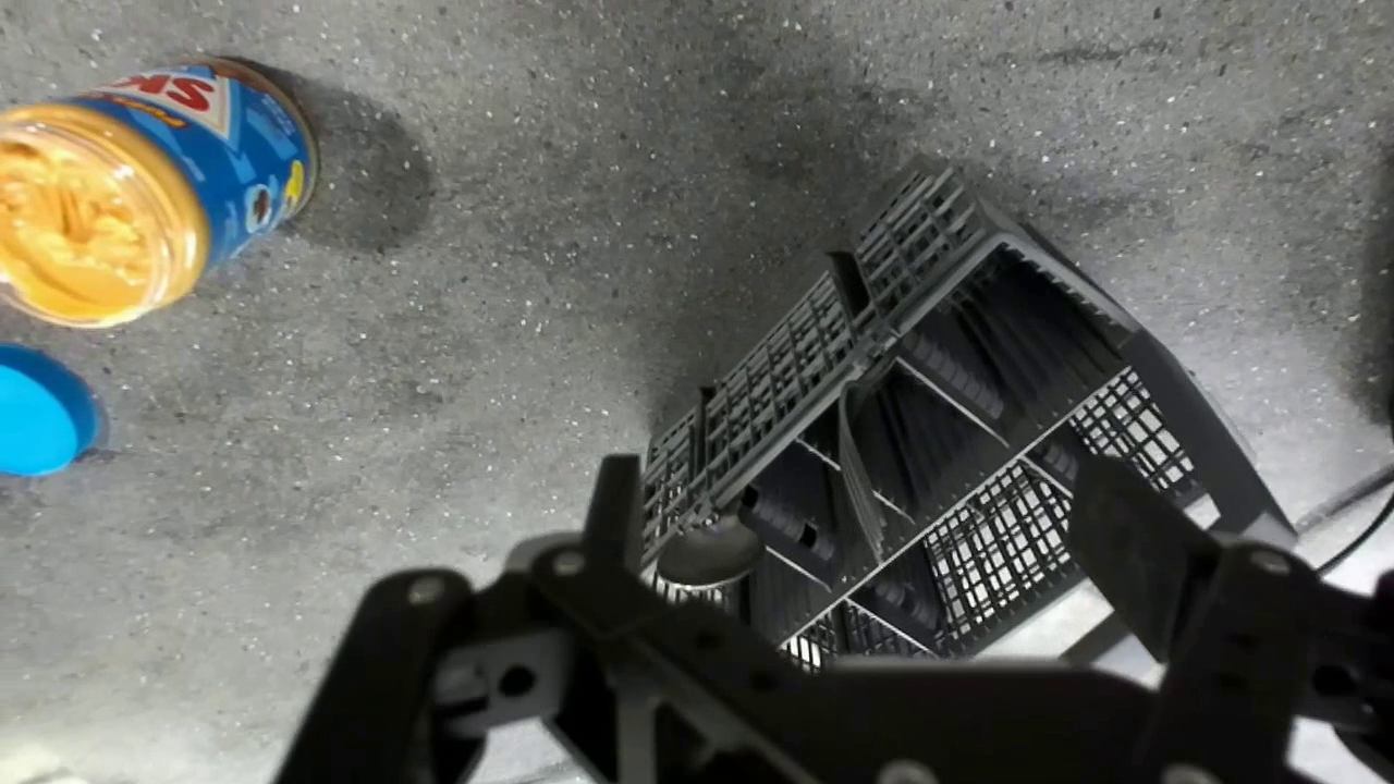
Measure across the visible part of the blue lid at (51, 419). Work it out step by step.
True size ~ 6.5 cm
Endpoints: (51, 358), (51, 474)
Size in pixels = 474 - 358 = 116 px
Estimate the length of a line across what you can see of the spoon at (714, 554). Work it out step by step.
True size ~ 4.2 cm
Endpoints: (656, 573), (760, 540)
Size in pixels = sqrt((760 - 656)**2 + (573 - 540)**2) = 109 px
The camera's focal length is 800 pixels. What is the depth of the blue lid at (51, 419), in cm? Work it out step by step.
Distance = focal length * true size / size in pixels = 800 * 6.5 / 116 = 44.8 cm
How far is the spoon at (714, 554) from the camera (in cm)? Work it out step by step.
Distance = focal length * true size / size in pixels = 800 * 4.2 / 109 = 30.8 cm
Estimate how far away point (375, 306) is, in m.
0.407
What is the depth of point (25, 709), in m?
0.557
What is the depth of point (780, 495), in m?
0.362
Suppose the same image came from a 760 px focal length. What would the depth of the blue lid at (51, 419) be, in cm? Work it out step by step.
Distance = focal length * true size / size in pixels = 760 * 6.5 / 116 = 42.6 cm
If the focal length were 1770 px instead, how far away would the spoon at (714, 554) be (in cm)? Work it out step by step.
Distance = focal length * true size / size in pixels = 1770 * 4.2 / 109 = 68.2 cm
